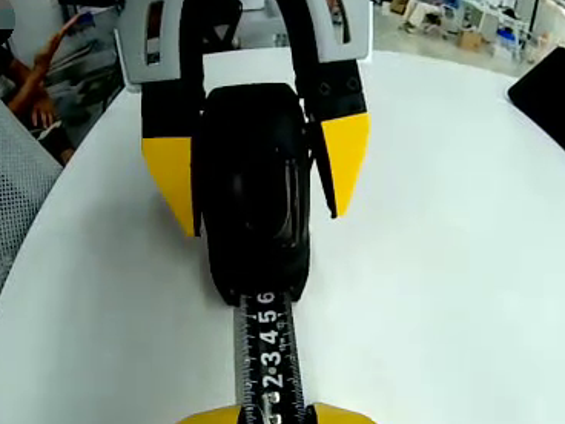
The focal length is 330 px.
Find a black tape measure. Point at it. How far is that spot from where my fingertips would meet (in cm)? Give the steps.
Where the fingertips would meet: pixel (286, 394), depth ≈ 12.5 cm
Black tape measure: pixel (264, 317), depth ≈ 14.2 cm
Ahead = object depth - fingertip depth = 14.2 - 12.5 = 1.7 cm
Right of the fingertips ≈ -1.0 cm
Down from the fingertips ≈ -3.0 cm
Straight-line distance = √(ahead² + right² + down²) = √(1.7² + (-1.0)² + (-3.0)²) = 3.6 cm
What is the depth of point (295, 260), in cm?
14.4
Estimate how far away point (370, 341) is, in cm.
14.5
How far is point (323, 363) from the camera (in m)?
0.14
